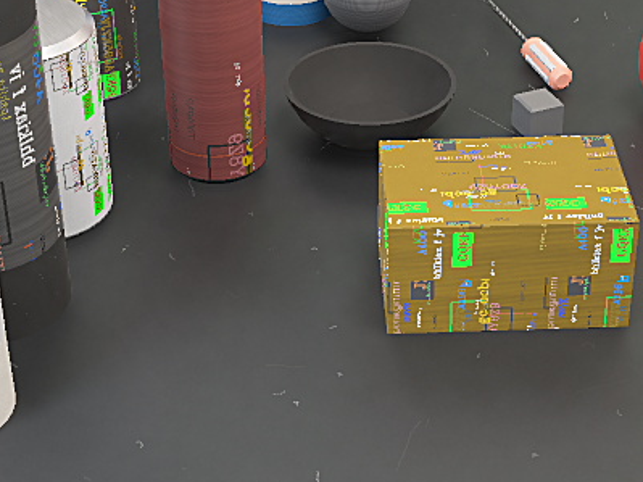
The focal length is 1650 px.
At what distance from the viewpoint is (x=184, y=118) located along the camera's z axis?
2.859 ft

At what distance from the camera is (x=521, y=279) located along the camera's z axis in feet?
2.50

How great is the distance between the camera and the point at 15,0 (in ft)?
2.30

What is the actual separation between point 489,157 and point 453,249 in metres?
0.06

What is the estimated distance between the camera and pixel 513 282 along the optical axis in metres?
0.76

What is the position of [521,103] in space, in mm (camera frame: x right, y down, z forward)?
(112, -77, 922)

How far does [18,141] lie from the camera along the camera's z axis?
73.0 centimetres

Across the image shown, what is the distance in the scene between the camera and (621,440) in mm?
712

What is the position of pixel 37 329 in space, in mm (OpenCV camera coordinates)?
(-134, 42, 785)

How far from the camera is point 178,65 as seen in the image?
85.5cm

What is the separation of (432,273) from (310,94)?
0.22 metres

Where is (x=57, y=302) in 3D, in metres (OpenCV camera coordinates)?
(-0.126, 0.029, 0.790)

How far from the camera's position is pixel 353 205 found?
87.3 centimetres

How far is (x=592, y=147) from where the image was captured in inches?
31.51
